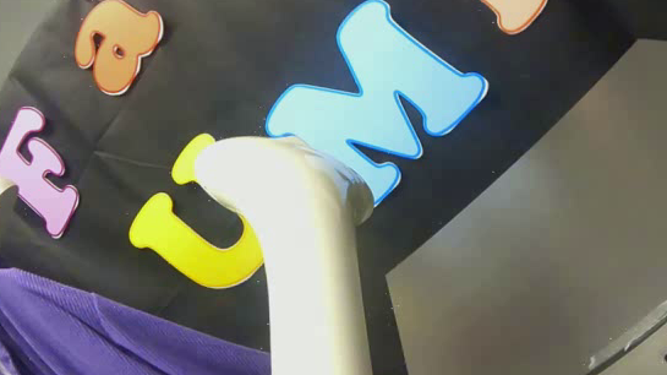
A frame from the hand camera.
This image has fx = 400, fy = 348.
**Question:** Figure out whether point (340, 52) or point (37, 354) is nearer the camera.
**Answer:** The nearer to the camera, of point (37, 354) and point (340, 52), is point (37, 354).

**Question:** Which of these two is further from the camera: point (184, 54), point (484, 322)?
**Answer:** Of point (184, 54) and point (484, 322), the camera is farther from point (184, 54).

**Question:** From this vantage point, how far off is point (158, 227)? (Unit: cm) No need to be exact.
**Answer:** In camera coordinates, point (158, 227) has a depth of 81 cm.

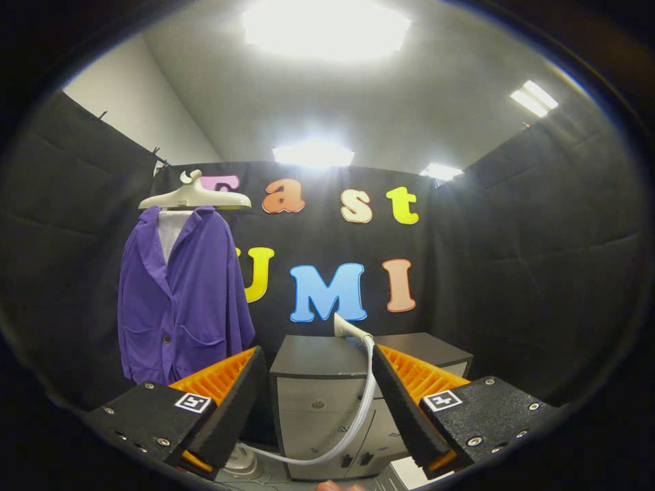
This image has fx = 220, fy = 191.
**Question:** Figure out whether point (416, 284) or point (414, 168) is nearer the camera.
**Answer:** The nearer to the camera, of point (414, 168) and point (416, 284), is point (416, 284).

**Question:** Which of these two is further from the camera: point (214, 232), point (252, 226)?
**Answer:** Of point (214, 232) and point (252, 226), the camera is farther from point (252, 226).

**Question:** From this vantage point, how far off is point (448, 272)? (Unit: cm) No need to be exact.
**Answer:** In camera coordinates, point (448, 272) has a depth of 107 cm.

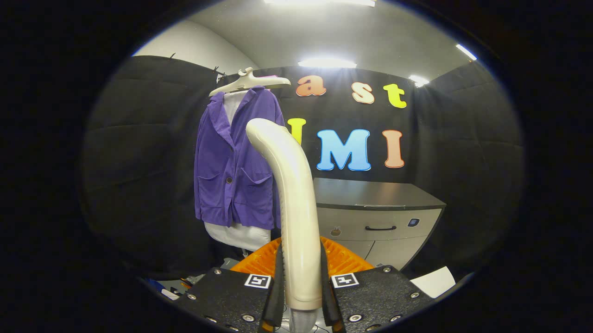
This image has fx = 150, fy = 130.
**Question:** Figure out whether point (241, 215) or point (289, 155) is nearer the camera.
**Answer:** The nearer to the camera, of point (289, 155) and point (241, 215), is point (289, 155).

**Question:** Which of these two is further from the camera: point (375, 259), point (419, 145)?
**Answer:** Of point (375, 259) and point (419, 145), the camera is farther from point (419, 145).

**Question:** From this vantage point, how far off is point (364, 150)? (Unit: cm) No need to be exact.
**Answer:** In camera coordinates, point (364, 150) has a depth of 93 cm.

